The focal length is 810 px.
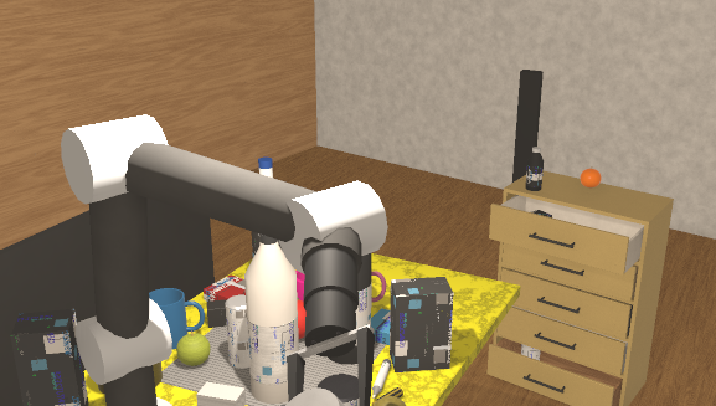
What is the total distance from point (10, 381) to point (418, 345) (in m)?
0.877

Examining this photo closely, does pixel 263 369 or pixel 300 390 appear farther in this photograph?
pixel 263 369

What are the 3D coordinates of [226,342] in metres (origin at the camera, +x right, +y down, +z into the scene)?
(-0.263, 0.279, 1.635)

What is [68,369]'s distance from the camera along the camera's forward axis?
1.294 metres

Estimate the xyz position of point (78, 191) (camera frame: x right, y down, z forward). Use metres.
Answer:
(-0.382, -0.015, 1.126)

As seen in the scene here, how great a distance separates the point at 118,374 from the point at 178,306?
343mm

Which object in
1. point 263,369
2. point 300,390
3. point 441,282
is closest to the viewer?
point 300,390

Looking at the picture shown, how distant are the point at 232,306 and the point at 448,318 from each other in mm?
398

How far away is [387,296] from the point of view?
1.814 metres

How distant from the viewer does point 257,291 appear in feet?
4.472

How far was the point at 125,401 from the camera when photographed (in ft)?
4.234

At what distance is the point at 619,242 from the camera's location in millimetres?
2612

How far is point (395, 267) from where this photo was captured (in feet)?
6.395

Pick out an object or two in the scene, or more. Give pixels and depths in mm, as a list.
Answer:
- bottle [271, 320]: 1379 mm
- box [421, 324]: 1497 mm
- can [237, 332]: 1510 mm

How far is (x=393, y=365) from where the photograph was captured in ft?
5.046

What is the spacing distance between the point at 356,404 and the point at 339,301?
484 millimetres

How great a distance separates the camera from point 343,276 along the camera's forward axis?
3.295 ft
